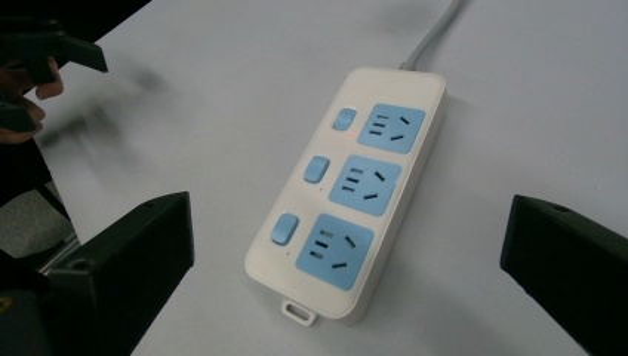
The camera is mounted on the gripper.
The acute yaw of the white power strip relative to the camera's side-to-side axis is 62°.
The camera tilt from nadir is 36°.
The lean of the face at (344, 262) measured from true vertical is 89°.
